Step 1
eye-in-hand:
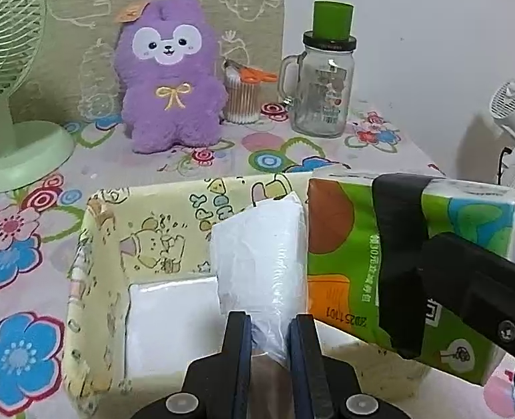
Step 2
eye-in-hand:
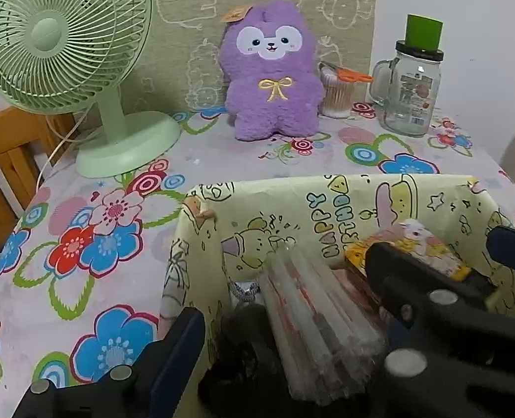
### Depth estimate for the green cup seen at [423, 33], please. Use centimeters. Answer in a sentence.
The estimated depth of the green cup seen at [423, 33] from the camera is 31.8 cm.

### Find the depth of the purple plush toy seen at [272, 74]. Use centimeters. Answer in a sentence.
The camera is separated from the purple plush toy seen at [272, 74] by 37.2 cm.

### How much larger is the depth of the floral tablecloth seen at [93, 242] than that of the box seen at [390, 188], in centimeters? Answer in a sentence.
From the viewpoint, the floral tablecloth seen at [93, 242] is farther than the box seen at [390, 188] by approximately 11.3 cm.

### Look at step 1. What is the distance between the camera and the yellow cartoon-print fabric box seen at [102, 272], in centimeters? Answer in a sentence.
The yellow cartoon-print fabric box seen at [102, 272] sits 24.1 cm from the camera.

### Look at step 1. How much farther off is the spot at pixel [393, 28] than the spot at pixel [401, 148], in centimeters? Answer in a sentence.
The spot at pixel [393, 28] is farther from the camera than the spot at pixel [401, 148] by 8.7 cm.

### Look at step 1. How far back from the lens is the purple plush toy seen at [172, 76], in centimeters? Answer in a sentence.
Relative to the camera, the purple plush toy seen at [172, 76] sits at a depth of 48.4 cm.

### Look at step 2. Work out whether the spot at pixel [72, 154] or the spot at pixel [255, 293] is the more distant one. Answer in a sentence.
Seen from the camera, of the spot at pixel [72, 154] and the spot at pixel [255, 293] the further one is the spot at pixel [72, 154].

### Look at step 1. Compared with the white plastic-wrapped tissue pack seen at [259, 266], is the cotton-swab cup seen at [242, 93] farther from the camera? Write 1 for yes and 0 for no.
1

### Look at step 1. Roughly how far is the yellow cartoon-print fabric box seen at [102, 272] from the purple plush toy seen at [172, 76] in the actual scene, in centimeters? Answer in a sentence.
A straight line from the yellow cartoon-print fabric box seen at [102, 272] to the purple plush toy seen at [172, 76] would be 31.8 cm long.

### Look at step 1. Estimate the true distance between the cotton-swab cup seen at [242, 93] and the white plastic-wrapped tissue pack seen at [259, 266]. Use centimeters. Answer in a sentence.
distance from the cotton-swab cup seen at [242, 93] to the white plastic-wrapped tissue pack seen at [259, 266] is roughly 46.4 cm

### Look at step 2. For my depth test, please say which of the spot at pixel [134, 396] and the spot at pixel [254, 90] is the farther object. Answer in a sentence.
Of the spot at pixel [134, 396] and the spot at pixel [254, 90], the more distant from the viewpoint is the spot at pixel [254, 90].

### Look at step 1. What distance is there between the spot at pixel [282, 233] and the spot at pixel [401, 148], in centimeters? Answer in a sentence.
A straight line from the spot at pixel [282, 233] to the spot at pixel [401, 148] would be 46.6 cm long.

